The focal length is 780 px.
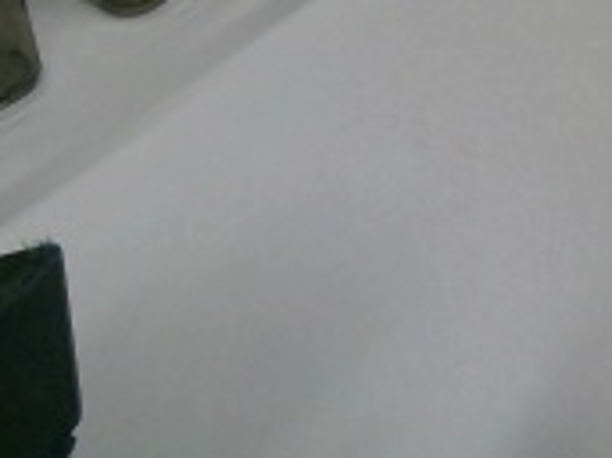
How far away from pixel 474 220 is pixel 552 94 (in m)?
0.056

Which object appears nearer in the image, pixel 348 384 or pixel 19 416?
pixel 19 416

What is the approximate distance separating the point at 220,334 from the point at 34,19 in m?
0.119

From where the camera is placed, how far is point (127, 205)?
0.184 meters

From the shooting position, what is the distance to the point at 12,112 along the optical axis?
0.202 metres

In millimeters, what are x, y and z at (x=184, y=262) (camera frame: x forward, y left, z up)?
(173, 26, -7)

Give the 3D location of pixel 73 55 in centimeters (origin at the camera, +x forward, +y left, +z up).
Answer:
(21.7, 6.3, 4.7)

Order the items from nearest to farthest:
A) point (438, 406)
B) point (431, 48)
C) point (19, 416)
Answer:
point (19, 416), point (438, 406), point (431, 48)

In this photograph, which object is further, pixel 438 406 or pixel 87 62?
pixel 87 62

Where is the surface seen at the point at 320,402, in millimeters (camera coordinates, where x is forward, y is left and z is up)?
(152, -3, -34)

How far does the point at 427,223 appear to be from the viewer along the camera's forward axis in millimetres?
182

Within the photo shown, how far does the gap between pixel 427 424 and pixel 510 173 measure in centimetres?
7.4

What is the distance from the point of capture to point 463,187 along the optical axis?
190 mm

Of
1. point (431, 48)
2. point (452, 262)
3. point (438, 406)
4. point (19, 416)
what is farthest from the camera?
point (431, 48)

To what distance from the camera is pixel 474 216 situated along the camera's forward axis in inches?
7.25

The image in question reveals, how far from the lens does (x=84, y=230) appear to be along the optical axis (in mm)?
178

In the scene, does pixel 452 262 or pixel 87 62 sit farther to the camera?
pixel 87 62

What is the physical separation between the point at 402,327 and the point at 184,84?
9.3 cm

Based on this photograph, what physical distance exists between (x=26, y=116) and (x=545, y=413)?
0.471 ft

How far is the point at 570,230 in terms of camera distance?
18.2 centimetres

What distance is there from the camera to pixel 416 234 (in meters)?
0.180

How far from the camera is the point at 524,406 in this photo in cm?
15.2

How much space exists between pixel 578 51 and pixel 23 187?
0.524ft
